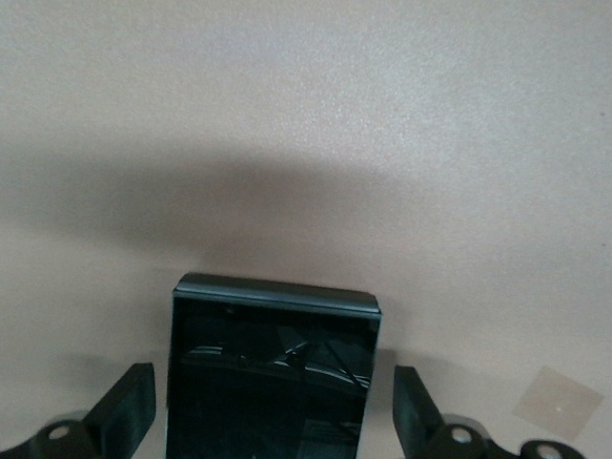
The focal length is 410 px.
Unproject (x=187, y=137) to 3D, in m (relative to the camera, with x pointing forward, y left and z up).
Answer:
(0.144, 0.042, 0.033)

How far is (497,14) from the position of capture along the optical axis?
137 millimetres

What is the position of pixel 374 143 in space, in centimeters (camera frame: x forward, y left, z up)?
(14.4, -2.4, 3.1)

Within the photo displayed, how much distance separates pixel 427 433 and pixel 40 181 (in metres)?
0.15

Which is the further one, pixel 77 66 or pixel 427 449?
pixel 77 66

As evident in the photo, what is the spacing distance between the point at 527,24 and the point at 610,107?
4.2 centimetres

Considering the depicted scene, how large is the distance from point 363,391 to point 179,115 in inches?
4.55

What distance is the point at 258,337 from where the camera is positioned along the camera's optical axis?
0.448ft

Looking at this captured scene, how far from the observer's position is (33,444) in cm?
10.1

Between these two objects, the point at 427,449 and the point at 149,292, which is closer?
the point at 427,449

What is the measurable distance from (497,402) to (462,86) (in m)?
0.12

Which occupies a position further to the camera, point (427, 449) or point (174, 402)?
point (174, 402)

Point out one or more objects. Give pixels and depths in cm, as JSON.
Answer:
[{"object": "black flip phone", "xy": [270, 393], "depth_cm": 13.9}]

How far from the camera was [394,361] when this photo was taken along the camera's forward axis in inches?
6.31

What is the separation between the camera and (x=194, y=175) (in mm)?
146

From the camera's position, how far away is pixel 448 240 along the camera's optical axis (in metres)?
0.15

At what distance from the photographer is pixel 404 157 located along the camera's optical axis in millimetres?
146

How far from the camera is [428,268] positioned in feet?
0.50
